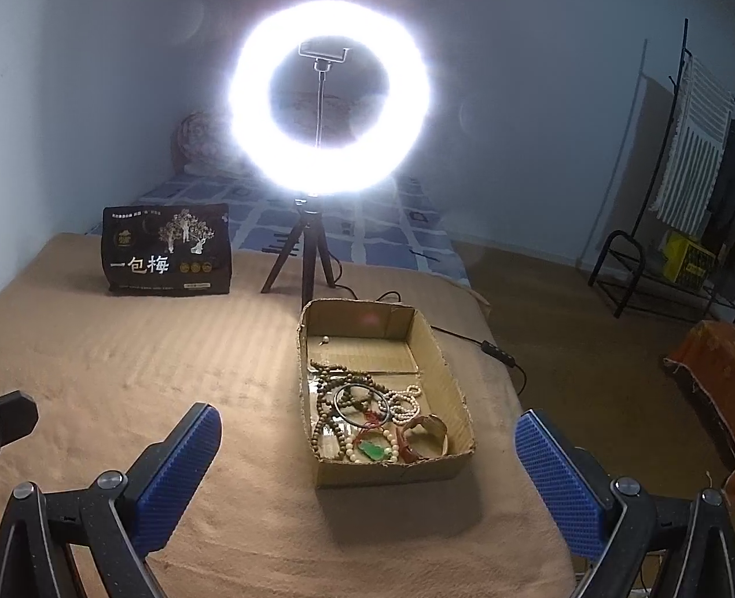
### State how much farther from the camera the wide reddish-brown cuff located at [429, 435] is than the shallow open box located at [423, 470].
Looks like 7.4 centimetres.

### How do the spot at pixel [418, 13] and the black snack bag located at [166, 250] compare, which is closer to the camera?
The black snack bag located at [166, 250] is closer.

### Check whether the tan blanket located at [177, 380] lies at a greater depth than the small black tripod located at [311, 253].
no

